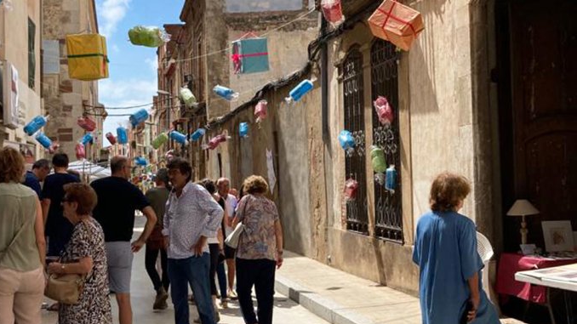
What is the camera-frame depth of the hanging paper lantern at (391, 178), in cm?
993.0
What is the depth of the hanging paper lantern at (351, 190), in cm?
1155.5
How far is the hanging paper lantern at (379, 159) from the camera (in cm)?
1019.5
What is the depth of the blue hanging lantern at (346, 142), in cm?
1143.8
